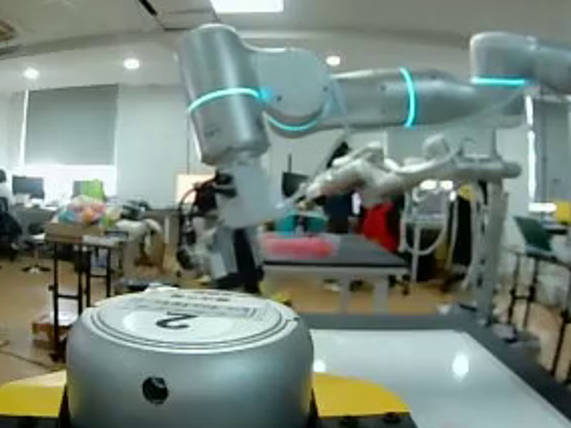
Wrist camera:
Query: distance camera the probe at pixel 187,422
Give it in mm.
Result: Looks like 69 mm.
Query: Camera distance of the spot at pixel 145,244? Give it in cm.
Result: About 363.2 cm.
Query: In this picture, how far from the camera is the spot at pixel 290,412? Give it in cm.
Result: Roughly 8.0 cm.
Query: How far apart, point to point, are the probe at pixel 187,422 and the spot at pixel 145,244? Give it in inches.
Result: Just about 148.5 in.
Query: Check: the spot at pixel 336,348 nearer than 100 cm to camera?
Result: yes
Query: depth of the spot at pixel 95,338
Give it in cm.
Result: The spot at pixel 95,338 sits about 7.3 cm away.
